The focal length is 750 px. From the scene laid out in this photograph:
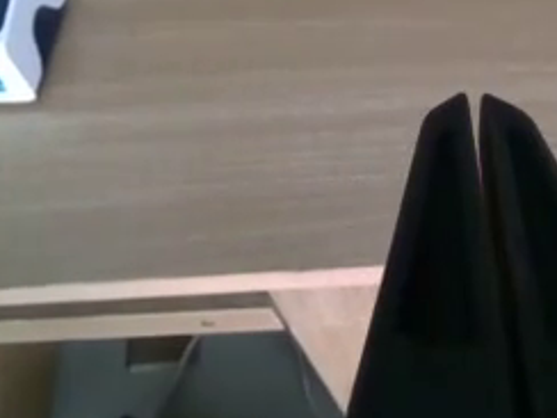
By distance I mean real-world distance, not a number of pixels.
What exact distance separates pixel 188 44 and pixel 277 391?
26.64 inches

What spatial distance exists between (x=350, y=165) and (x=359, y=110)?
0.150 ft

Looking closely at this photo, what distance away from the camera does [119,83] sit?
578 millimetres

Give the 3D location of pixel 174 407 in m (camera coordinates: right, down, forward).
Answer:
(-0.144, 0.289, 1.155)

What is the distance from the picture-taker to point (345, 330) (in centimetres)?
65.7

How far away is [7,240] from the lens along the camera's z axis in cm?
53.5

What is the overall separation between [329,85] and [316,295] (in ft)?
0.53

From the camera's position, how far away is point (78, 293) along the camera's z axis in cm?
52.5

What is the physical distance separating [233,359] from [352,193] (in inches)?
27.98

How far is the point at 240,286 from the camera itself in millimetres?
510

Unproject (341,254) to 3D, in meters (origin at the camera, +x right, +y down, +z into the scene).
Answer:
(0.043, 0.029, 0.489)

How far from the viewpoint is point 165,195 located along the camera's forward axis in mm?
530

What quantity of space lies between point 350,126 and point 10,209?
238mm

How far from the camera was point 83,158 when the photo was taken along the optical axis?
21.78 inches

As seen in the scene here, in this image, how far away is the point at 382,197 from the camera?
502 millimetres

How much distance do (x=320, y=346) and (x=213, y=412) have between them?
48.7 cm

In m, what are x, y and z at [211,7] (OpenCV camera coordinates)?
(-0.051, -0.160, 0.598)

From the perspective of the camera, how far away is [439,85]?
533 millimetres
